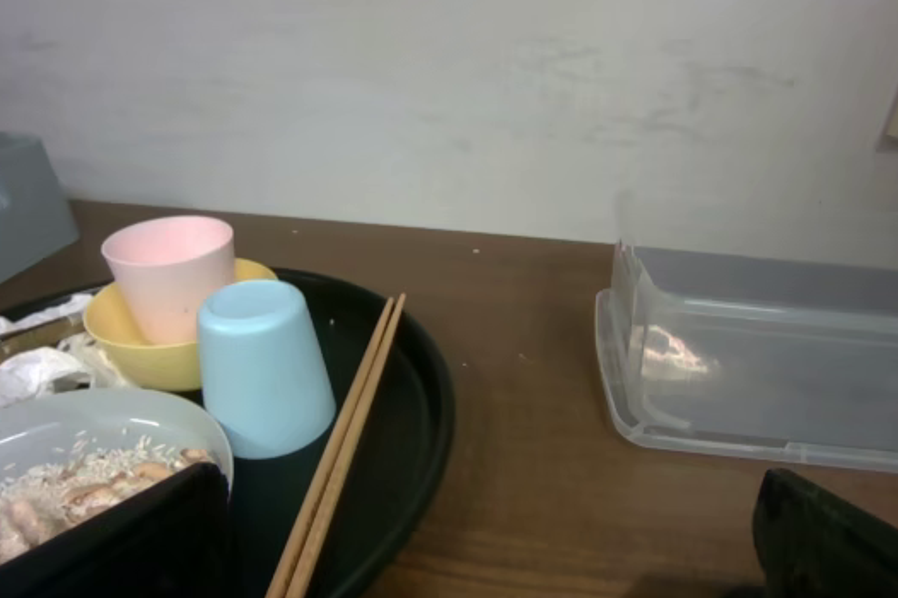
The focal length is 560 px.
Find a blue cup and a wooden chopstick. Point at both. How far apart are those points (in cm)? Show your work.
Blue cup: at (272, 405), depth ≈ 30.4 cm
Wooden chopstick: at (282, 574), depth ≈ 24.9 cm
Gap across the image ≈ 7.0 cm
Depth gap = 30.4 − 24.9 = 5.5 cm
Distance = √(gap across the image² + depth gap²) = √(7.0² + 5.5²) = 8.9 cm
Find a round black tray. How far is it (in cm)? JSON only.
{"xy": [400, 460], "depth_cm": 32.5}
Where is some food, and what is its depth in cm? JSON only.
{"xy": [46, 499], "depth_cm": 27.5}
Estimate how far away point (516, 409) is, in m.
0.37
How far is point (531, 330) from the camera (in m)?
0.46
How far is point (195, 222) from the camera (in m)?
0.39
